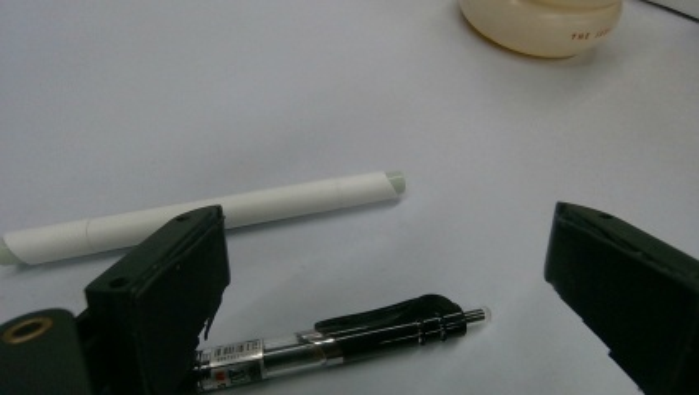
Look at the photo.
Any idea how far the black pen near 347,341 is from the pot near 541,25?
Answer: That's roughly 20.5 centimeters.
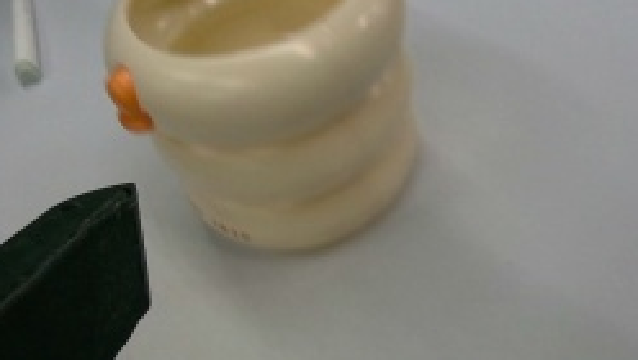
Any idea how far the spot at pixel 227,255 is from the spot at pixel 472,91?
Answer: That's roughly 13.8 centimeters.
